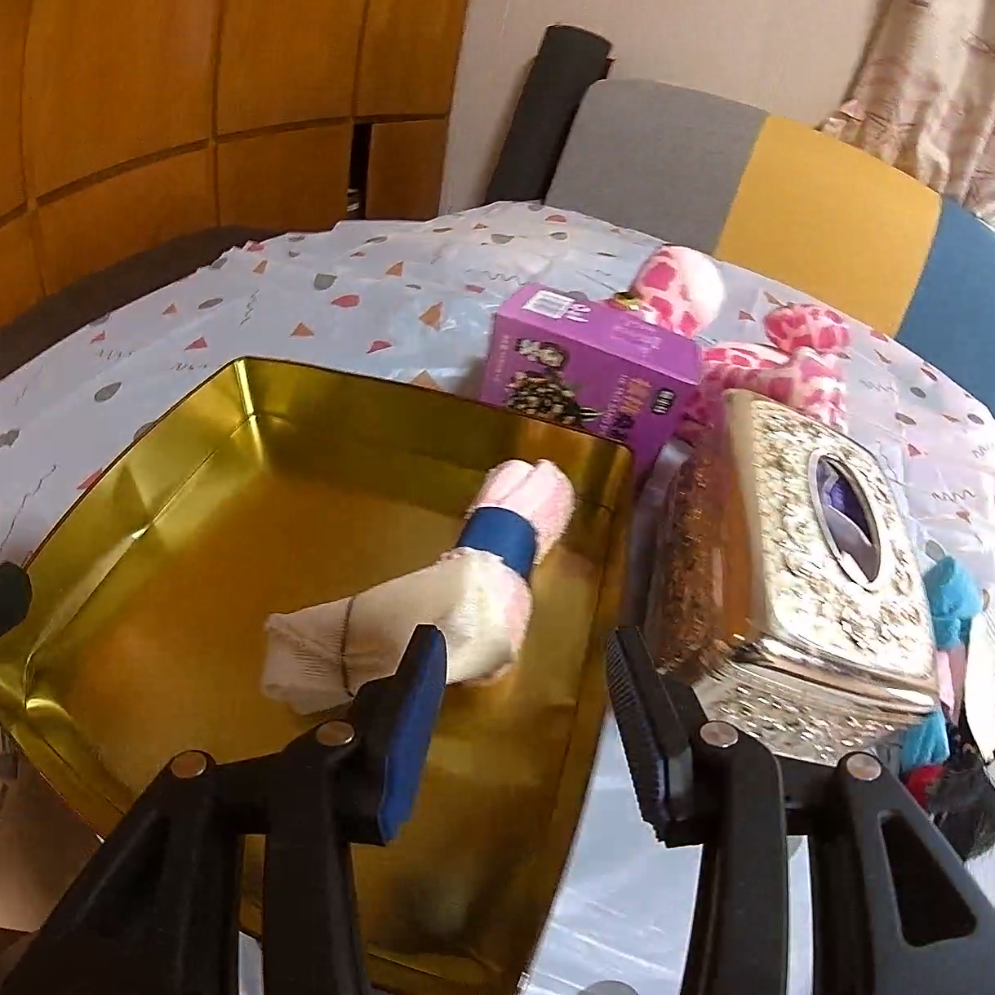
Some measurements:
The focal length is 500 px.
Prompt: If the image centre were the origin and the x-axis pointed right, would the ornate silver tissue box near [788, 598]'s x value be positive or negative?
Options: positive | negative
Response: positive

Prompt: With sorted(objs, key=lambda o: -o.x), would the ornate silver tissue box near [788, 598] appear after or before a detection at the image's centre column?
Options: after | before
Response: before

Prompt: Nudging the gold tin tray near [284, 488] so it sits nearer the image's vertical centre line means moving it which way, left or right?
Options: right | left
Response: right

